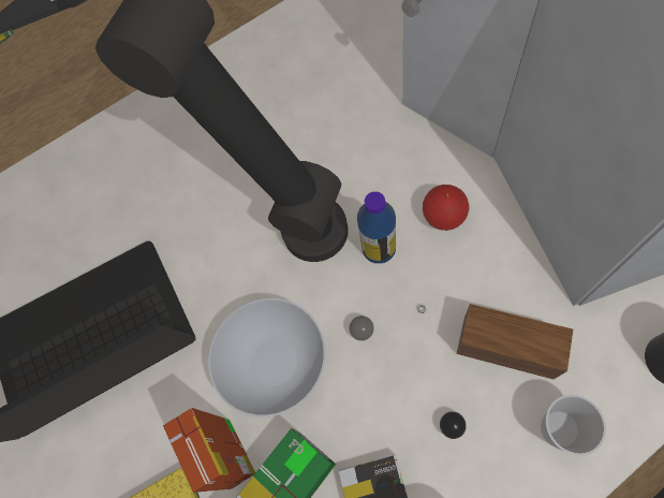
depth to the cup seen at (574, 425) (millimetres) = 790
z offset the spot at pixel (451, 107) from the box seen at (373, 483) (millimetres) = 171
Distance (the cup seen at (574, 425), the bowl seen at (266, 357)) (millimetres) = 479
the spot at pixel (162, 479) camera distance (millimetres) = 812
